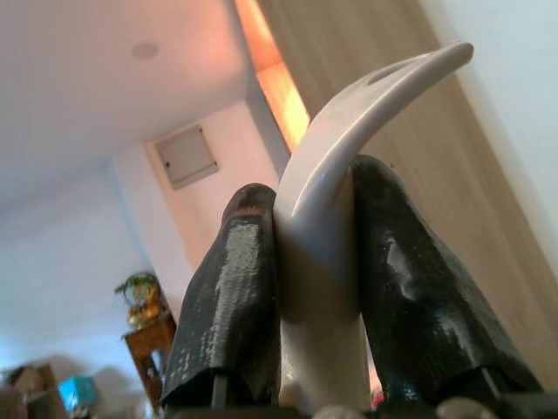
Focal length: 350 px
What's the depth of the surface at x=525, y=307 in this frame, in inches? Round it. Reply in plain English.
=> In this image, the depth of the surface at x=525, y=307 is roughly 37 in.
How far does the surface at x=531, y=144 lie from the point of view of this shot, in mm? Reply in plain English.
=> The estimated depth of the surface at x=531, y=144 from the camera is 842 mm.
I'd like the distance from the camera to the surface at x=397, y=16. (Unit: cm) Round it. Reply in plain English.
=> Measured from the camera, the surface at x=397, y=16 is 101 cm away.
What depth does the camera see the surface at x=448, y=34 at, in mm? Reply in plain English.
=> The distance from the camera to the surface at x=448, y=34 is 965 mm.
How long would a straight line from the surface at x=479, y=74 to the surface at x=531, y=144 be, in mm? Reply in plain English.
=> From the surface at x=479, y=74 to the surface at x=531, y=144 it is 224 mm.
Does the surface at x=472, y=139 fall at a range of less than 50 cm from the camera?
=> No.
